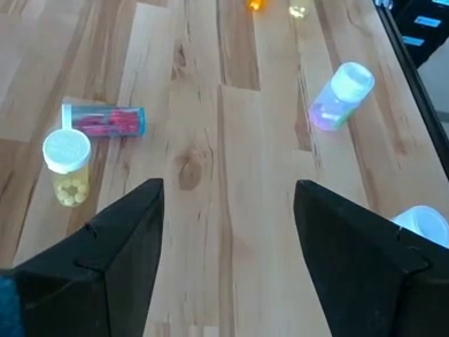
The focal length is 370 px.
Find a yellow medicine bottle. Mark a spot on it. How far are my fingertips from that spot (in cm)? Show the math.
Where the fingertips would meet: pixel (236, 198), depth ≈ 11.0 cm
Yellow medicine bottle: pixel (66, 147), depth ≈ 21.8 cm
Forward = object depth - fingertip depth = 21.8 - 11.0 = 10.8 cm
Right of the fingertips ≈ -9.0 cm
Down from the fingertips ≈ -1.0 cm
Straight-line distance = √(forward² + right² + down²) = √(10.8² + (-9.0)² + (-1.0)²) = 14.1 cm
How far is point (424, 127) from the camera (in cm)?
39.3
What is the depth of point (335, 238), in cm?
8.2
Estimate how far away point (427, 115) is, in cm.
40.5
